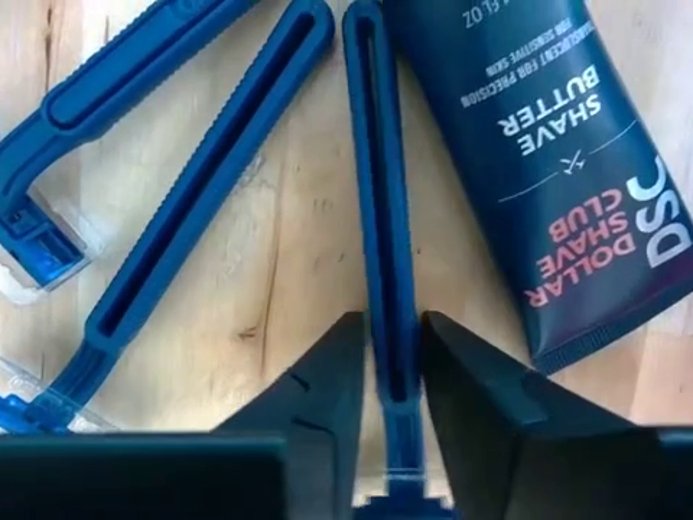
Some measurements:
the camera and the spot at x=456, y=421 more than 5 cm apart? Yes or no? yes
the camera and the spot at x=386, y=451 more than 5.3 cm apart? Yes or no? yes
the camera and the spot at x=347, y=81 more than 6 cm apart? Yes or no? yes
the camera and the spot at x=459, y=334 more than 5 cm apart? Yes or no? yes
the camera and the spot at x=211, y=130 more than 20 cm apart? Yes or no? no
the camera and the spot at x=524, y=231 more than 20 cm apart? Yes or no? no
